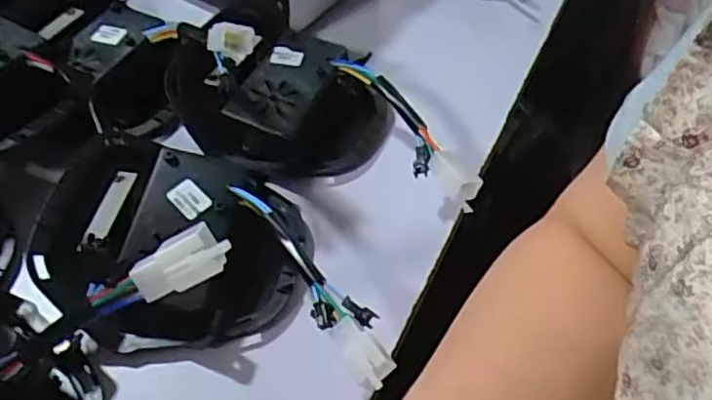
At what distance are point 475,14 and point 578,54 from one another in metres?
0.353

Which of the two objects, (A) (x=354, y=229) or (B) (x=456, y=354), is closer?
(B) (x=456, y=354)

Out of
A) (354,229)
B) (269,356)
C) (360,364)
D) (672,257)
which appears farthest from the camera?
(354,229)

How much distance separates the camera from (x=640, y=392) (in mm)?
244

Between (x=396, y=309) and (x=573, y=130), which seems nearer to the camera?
(x=396, y=309)

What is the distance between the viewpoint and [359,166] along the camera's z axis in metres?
0.421

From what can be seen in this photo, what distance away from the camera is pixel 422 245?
38.8 centimetres

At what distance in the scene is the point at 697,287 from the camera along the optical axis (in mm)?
219

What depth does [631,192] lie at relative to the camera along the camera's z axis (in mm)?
261

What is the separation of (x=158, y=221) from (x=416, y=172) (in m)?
0.149

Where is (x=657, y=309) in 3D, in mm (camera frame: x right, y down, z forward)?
(108, 39, 236)

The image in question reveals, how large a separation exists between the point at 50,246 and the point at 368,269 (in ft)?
0.546

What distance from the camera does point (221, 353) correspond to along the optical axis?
0.338 meters

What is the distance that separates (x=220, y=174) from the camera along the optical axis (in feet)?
1.213

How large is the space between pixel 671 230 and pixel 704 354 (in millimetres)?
48

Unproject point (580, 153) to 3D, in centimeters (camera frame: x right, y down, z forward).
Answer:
(33.4, -6.9, 98.3)

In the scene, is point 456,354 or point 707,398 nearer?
point 707,398

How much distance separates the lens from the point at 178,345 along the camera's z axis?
0.335m

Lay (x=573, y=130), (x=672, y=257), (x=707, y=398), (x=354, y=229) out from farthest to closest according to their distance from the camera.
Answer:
1. (x=573, y=130)
2. (x=354, y=229)
3. (x=672, y=257)
4. (x=707, y=398)

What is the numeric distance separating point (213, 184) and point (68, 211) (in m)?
0.075

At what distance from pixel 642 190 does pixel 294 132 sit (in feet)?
0.702

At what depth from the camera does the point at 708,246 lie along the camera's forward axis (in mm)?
220

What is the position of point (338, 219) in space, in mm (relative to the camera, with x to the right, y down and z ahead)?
(-10, 11, 400)
